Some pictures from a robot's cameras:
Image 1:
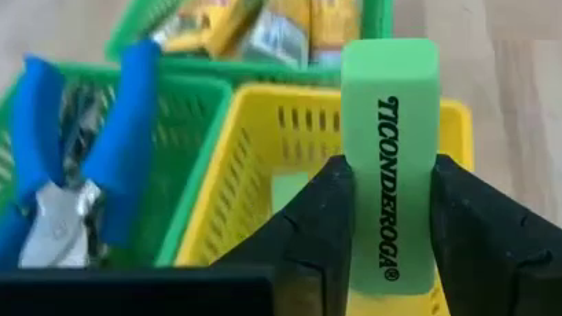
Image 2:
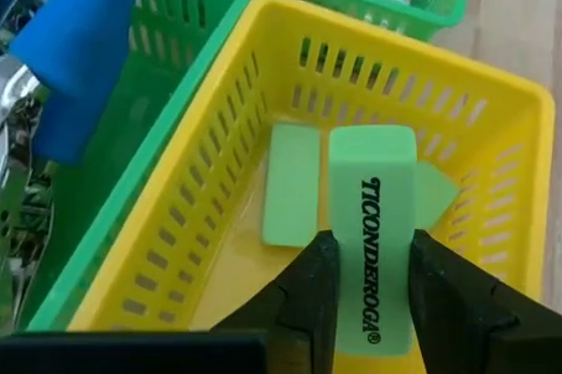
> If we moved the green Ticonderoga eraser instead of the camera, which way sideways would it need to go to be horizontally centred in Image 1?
left
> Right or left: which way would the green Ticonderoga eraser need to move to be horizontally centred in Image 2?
left
